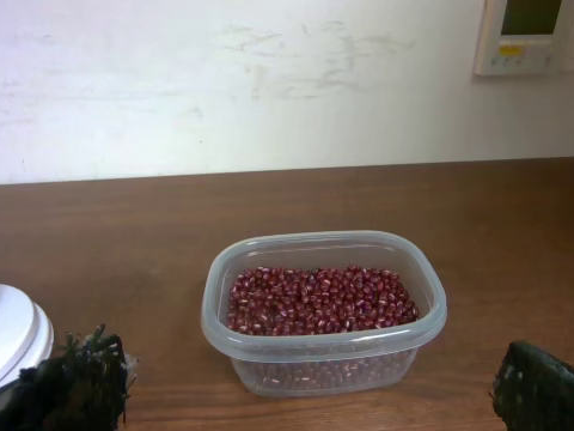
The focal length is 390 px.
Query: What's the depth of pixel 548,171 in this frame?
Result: 59.7 centimetres or so.
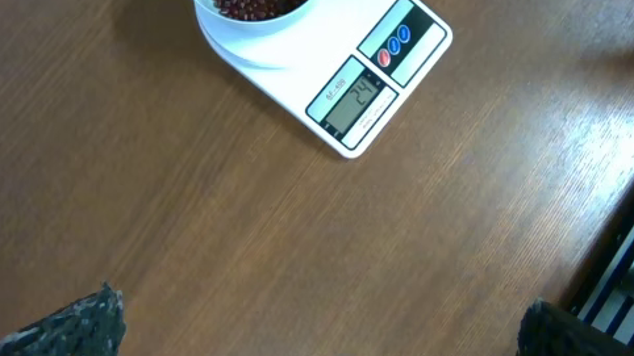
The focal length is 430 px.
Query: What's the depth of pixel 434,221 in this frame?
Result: 38.1 centimetres or so.
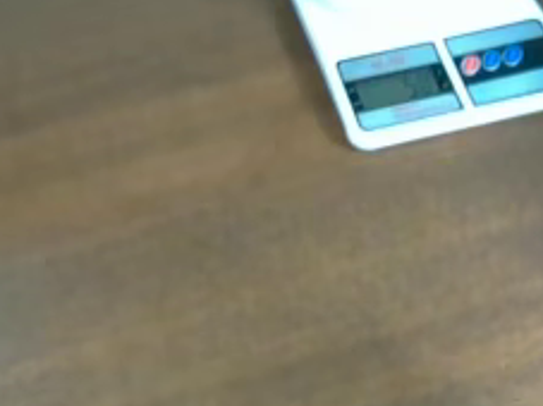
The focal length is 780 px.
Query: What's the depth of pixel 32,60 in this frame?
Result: 53.9 centimetres or so.
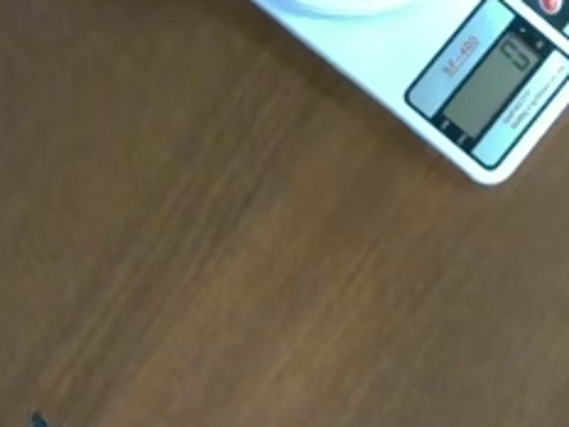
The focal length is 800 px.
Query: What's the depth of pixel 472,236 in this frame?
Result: 37.6 centimetres or so.
